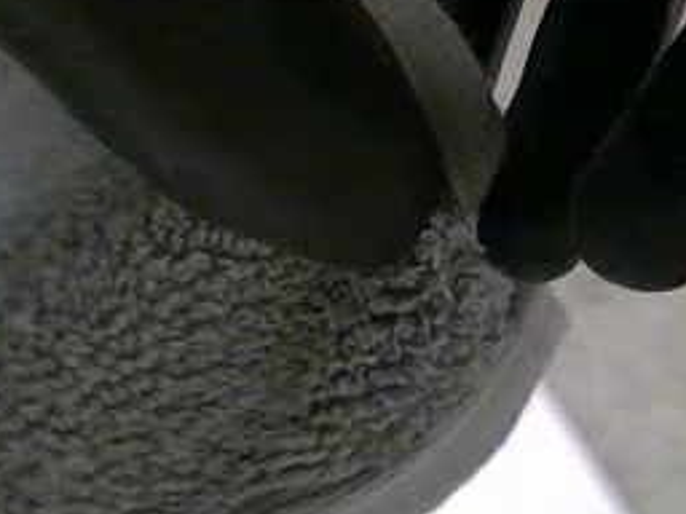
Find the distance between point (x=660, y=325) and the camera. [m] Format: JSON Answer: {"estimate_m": 0.62}
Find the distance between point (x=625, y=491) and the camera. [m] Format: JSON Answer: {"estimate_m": 0.64}
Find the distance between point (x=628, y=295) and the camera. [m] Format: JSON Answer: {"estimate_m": 0.63}
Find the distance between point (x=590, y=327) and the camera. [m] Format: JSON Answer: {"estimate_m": 0.65}
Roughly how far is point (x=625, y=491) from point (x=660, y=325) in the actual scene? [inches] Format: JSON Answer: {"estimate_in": 4}
